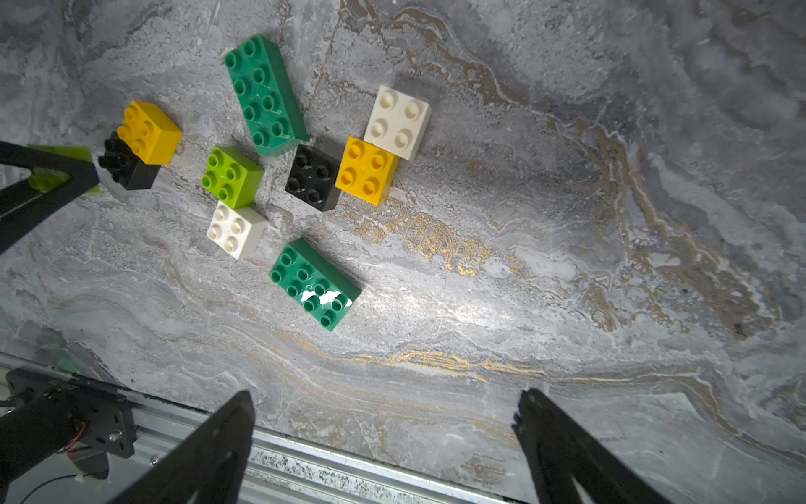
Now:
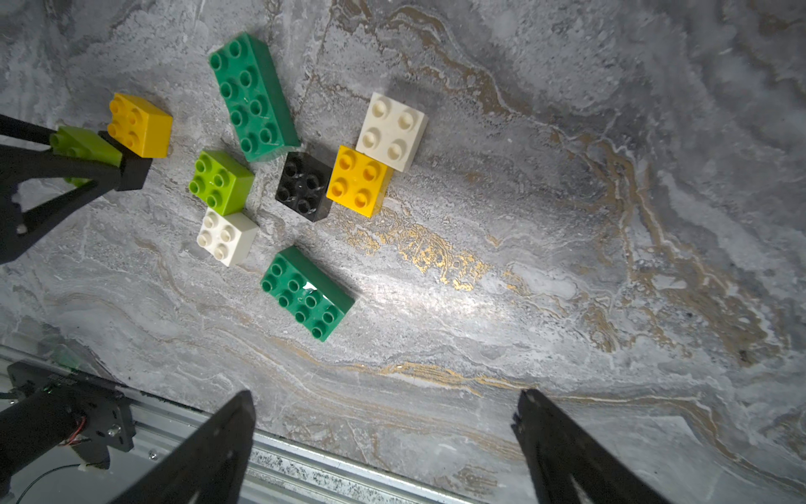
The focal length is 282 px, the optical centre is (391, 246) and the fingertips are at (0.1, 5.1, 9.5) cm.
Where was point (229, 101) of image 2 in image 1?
[243, 97]
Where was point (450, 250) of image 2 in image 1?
[454, 237]
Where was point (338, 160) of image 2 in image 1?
[347, 150]
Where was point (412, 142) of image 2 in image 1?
[417, 131]
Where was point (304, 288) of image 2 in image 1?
[312, 278]
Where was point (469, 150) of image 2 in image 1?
[471, 139]
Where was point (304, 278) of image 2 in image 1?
[312, 268]
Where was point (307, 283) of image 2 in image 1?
[315, 272]
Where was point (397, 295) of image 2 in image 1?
[403, 283]
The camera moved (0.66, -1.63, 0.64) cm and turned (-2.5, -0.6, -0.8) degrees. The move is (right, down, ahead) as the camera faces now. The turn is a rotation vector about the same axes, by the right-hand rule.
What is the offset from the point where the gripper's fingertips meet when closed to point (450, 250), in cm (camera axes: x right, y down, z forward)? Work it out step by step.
In image 1: (454, 237)
Lens distortion: small
Without the rotation = (454, 237) rotated by (2.5, 0.6, 0.8) degrees = (457, 226)
Disparity in y = 226 - 250 = -24 px
Pixels from centre = 226 - 246 = -20 px
Depth = (focal length × move down - pixels from centre × move ahead) / disparity = (282 × (-1.63) - (-20) × 0.64) / (-24) = (-459.66 - (-12.8)) / (-24) = -446.86 / (-24) = 18.6 cm
Right of the camera = (x - centre x) × depth / focal length = (450 - 391) × 18.6 / 282 = 3.9 cm
Down from the camera = (y - centre y) × depth / focal length = (250 - 246) × 18.6 / 282 = 0.3 cm
Offset = (right, down, depth) - fingertips = (3.9, 0.3, 18.6) - (0.1, 5.1, 9.5) = (3.8, -4.8, 9.1) cm
Between the fingers? no
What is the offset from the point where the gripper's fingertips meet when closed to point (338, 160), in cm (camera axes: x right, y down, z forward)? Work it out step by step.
In image 1: (347, 150)
Lens distortion: small
Without the rotation = (347, 150) rotated by (2.5, 0.6, 0.8) degrees = (351, 136)
Disparity in y = 136 - 160 = -24 px
Pixels from centre = 136 - 246 = -110 px
Depth = (focal length × move down - pixels from centre × move ahead) / disparity = (282 × (-1.63) - (-110) × 0.64) / (-24) = (-459.66 - (-70.4)) / (-24) = -389.26 / (-24) = 16.2 cm
Right of the camera ≈ -3.0 cm
Down from the camera ≈ -4.6 cm
Offset = (right, down, depth) - fingertips = (-3.0, -4.6, 16.2) - (0.1, 5.1, 9.5) = (-3.1, -9.7, 6.7) cm
Between the fingers? no
